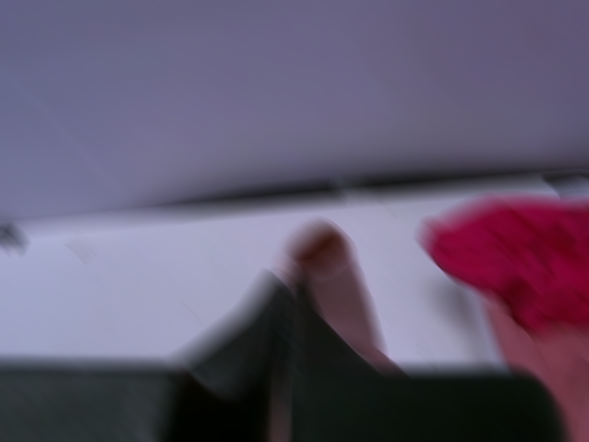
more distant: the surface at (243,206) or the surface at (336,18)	the surface at (243,206)
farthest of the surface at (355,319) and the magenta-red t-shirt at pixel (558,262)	the magenta-red t-shirt at pixel (558,262)
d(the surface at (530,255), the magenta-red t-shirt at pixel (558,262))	3 cm
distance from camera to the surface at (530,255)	43 cm
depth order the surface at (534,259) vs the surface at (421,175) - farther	the surface at (421,175)
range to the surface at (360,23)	46 cm
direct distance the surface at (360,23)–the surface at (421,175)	25 cm
